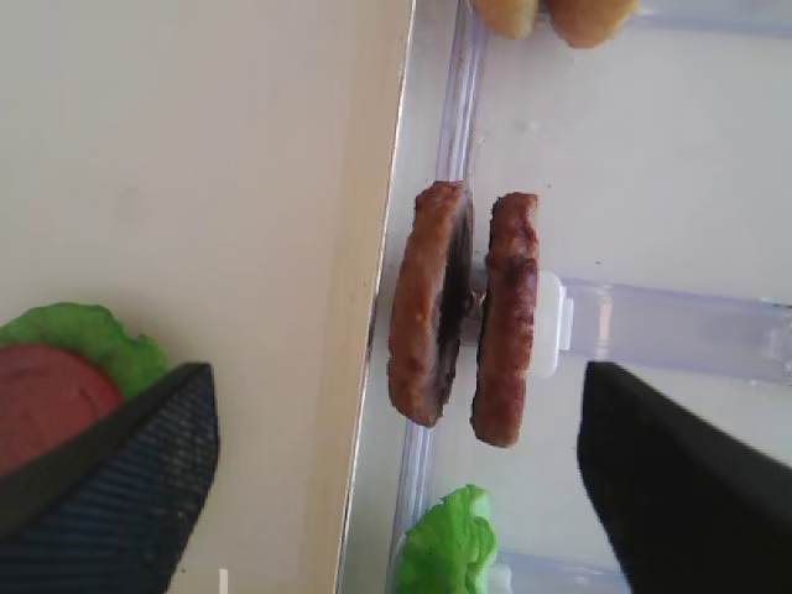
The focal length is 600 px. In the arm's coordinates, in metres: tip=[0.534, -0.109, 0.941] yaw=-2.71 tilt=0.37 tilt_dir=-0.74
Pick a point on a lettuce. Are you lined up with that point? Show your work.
Lettuce: at (449, 553)
Spot straight below the gripper: (427, 353)
Offset right in the image ≈ 0.004 m
Offset up in the image ≈ -0.097 m
Image right, in the arm's axes = (cos(yaw), sin(yaw)) = (cos(-2.71), sin(-2.71)) = (-0.908, -0.418)
Image up, in the arm's axes = (-sin(yaw), cos(yaw)) = (0.418, -0.908)
Move = offset right × image right + offset up × image up = 0.004 × (-0.908, -0.418) + (-0.097) × (0.418, -0.908) = (-0.044, 0.086) m
Goal = tip + move = (0.534, -0.109) + (-0.044, 0.086) = (0.490, -0.023) m
Distance to move = √((-0.044)² + 0.086²) = 0.097 m
Lined up (within 0.02 m)? 0.097 ≥ 0.02, so no
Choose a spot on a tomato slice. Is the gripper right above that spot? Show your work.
Tomato slice: at (56, 395)
Spot straight below the gripper: (427, 353)
Offset right in the image ≈ -0.168 m
Offset up in the image ≈ -0.033 m
Image right, in the arm's axes = (cos(yaw), sin(yaw)) = (cos(-2.71), sin(-2.71)) = (-0.908, -0.418)
Image up, in the arm's axes = (-sin(yaw), cos(yaw)) = (0.418, -0.908)
Move = offset right × image right + offset up × image up = -0.168 × (-0.908, -0.418) + (-0.033) × (0.418, -0.908) = (0.139, 0.100) m
Goal = tip + move = (0.534, -0.109) + (0.139, 0.100) = (0.673, -0.009) m
Distance to move = √(0.139² + 0.100²) = 0.171 m
Lined up (within 0.02 m)? 0.171 ≥ 0.02, so no
